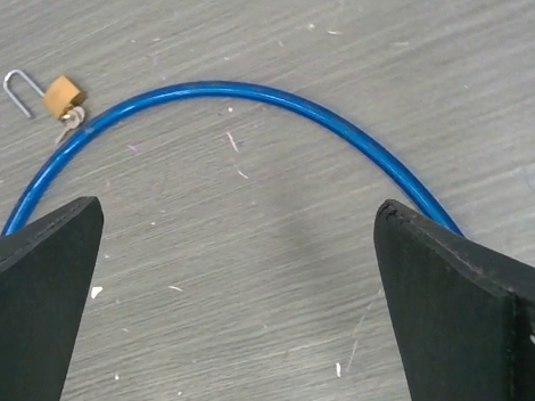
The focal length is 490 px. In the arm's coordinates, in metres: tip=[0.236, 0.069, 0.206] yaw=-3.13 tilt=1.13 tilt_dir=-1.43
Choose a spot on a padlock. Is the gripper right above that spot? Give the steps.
Padlock: at (63, 96)
Going straight down, the gripper lands at: (318, 243)
Error right in the image ≈ -0.201 m
Error up in the image ≈ 0.121 m
Image right, in the arm's axes = (cos(yaw), sin(yaw)) = (cos(-3.13), sin(-3.13)) = (-1.000, -0.012)
Image up, in the arm's axes = (-sin(yaw), cos(yaw)) = (0.012, -1.000)
Move = error right × image right + error up × image up = -0.201 × (-1.000, -0.012) + 0.121 × (0.012, -1.000) = (0.202, -0.119) m
Target = tip + move = (0.236, 0.069) + (0.202, -0.119) = (0.438, -0.050) m
Distance to move = √(0.202² + (-0.119)²) = 0.234 m
Lined up (within 0.02 m)? 0.234 ≥ 0.02, so no
